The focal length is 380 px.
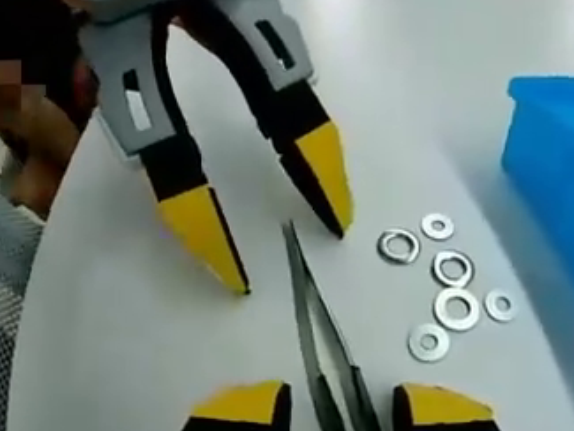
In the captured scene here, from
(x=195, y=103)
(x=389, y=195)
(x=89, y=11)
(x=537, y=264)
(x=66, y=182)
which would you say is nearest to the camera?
(x=89, y=11)

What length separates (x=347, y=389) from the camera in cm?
12.1

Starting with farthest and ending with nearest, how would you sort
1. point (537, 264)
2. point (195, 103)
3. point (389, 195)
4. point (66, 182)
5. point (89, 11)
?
1. point (195, 103)
2. point (66, 182)
3. point (389, 195)
4. point (537, 264)
5. point (89, 11)

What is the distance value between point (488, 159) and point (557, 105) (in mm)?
54

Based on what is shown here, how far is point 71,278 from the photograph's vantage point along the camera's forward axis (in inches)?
6.79

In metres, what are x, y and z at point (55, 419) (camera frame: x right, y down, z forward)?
(-0.105, 0.086, 0.121)

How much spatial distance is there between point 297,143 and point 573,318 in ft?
0.462

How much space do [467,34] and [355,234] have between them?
0.293m

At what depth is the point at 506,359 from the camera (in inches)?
4.59

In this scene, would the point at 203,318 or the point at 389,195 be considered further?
the point at 389,195

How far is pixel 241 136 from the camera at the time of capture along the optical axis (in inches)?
9.12

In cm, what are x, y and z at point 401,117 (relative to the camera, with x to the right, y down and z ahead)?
(7.3, -6.4, 22.6)

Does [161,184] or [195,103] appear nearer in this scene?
[161,184]

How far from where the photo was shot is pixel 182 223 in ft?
0.456

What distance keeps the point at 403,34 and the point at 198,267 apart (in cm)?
29.9

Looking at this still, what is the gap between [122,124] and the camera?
133mm

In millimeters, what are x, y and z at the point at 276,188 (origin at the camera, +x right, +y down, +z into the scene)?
(-6, -14, 196)

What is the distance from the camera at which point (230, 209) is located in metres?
0.190

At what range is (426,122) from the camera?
0.721 ft

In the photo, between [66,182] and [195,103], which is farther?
[195,103]

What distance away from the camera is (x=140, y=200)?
204 millimetres

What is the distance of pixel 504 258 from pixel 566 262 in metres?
0.033

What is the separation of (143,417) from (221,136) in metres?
0.171
